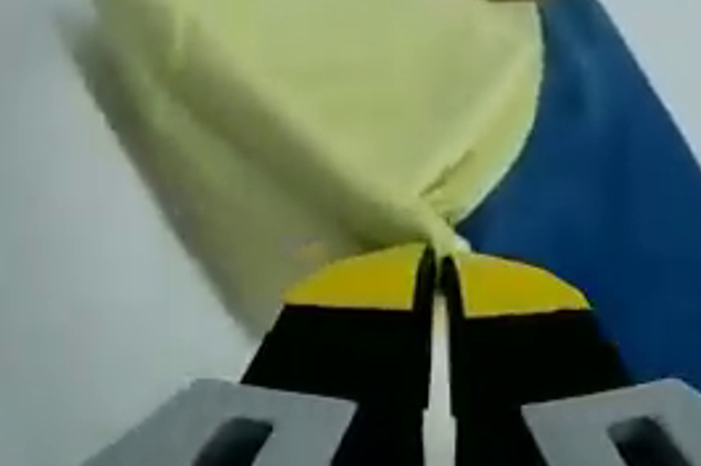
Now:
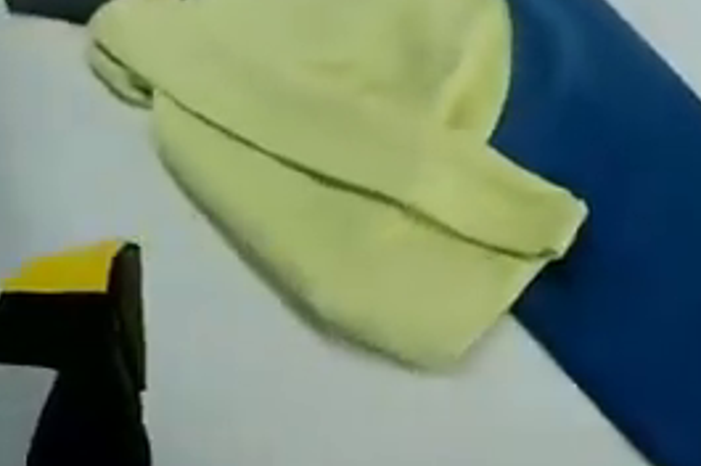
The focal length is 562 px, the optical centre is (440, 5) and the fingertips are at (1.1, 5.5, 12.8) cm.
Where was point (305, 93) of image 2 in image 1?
[327, 92]
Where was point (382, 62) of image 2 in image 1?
[411, 76]
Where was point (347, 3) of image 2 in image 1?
[386, 9]
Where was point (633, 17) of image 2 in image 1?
[658, 84]
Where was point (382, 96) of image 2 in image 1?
[404, 112]
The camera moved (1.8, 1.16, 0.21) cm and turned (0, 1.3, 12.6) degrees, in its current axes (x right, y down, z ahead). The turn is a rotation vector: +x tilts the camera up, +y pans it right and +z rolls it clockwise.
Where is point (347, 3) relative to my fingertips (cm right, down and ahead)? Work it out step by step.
Match in image 1: (386, 9)
Lens distortion: small
Without the rotation = (386, 9) rotated by (0, -1.3, -12.6) degrees = (375, 22)
Parallax in x = 375 - 347 = 28 px
Pixels from centre = 375 - 440 = -65 px
Depth = (focal length * move right - pixels from centre * move ahead) / parallax = (562 * 1.8 - (-65) * 0.21) / 28 = (1011.6 - (-13.65)) / 28 = 1025.25 / 28 = 36.6 cm
Right of the camera = (x - centre x) * depth / focal length = (347 - 440) * 36.6 / 562 = -6.1 cm
Down from the camera = (y - centre y) * depth / focal length = (3 - 5) * 36.6 / 562 = -0.1 cm
From the fingertips = (right, down, depth) - fingertips = (-6.1, -0.1, 36.6) - (1.1, 5.5, 12.8) = (-7.2, -5.6, 23.8) cm
Between the fingers? no
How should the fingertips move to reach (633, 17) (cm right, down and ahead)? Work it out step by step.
Match in image 1: (658, 84)
Lens distortion: too large to triangulate
Depth ~ 32.0 cm
Right of the camera ~ 11.5 cm
Down from the camera ~ 0.7 cm
From the fingertips = (right, down, depth) - fingertips = (11.5, 0.7, 32.0) - (1.1, 5.5, 12.8) = (10.4, -4.8, 19.2) cm
Between the fingers? no
